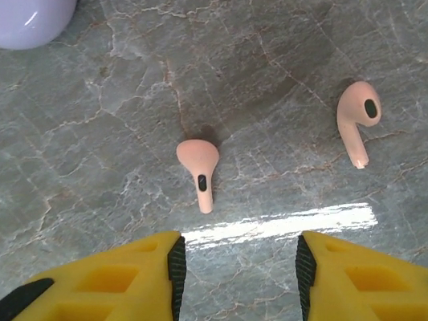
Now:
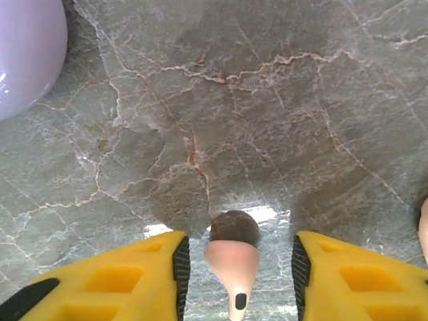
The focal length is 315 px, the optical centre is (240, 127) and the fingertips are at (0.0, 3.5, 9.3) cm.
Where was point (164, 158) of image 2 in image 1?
[146, 79]
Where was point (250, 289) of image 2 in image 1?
[210, 174]
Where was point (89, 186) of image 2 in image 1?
[94, 105]
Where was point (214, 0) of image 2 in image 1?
out of view
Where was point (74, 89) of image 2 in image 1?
[83, 30]
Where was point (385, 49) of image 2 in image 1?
out of view
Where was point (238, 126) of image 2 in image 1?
[197, 50]
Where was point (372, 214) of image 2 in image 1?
[304, 117]
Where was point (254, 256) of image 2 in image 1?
[214, 153]
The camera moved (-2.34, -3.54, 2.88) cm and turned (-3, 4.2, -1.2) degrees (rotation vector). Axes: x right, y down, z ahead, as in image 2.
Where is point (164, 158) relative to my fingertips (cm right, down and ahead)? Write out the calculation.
Match in image 1: (146, 79)
Lens distortion: small
Corrected for the turn = (146, 79) rotated by (3, -4.2, 1.2) degrees = (120, 58)
Shift in y = 58 - 158 = -100 px
Pixels from centre = 58 - 127 = -69 px
Depth = (focal length * move down - pixels from centre * move ahead) / shift = (315 * (-3.54) - (-69) * 2.88) / (-100) = (-1115.1 - (-198.72)) / (-100) = -916.38 / (-100) = 9.2 cm
Right of the camera = (x - centre x) * depth / focal length = (164 - 240) * 9.2 / 315 = -2.2 cm
Down from the camera = (y - centre y) * depth / focal length = (158 - 127) * 9.2 / 315 = 0.9 cm
From the fingertips = (right, down, depth) - fingertips = (-2.2, 0.9, 9.2) - (0.0, 3.5, 9.3) = (-2.2, -2.6, -0.1) cm
Between the fingers? no
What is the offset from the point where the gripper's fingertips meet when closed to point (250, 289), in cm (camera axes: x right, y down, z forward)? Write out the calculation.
Match in image 1: (210, 174)
Lens distortion: small
Corrected for the turn = (210, 174) rotated by (3, -4.2, 1.2) degrees = (186, 157)
Shift in y = 157 - 289 = -132 px
Pixels from centre = 157 - 127 = 30 px
Depth = (focal length * move down - pixels from centre * move ahead) / shift = (315 * (-3.54) - 30 * 2.88) / (-132) = (-1115.1 - 86.4) / (-132) = -1201.5 / (-132) = 9.1 cm
Right of the camera = (x - centre x) * depth / focal length = (250 - 240) * 9.1 / 315 = 0.3 cm
Down from the camera = (y - centre y) * depth / focal length = (289 - 127) * 9.1 / 315 = 4.7 cm
From the fingertips = (right, down, depth) - fingertips = (0.3, 4.7, 9.1) - (0.0, 3.5, 9.3) = (0.3, 1.2, -0.2) cm
Between the fingers? maybe
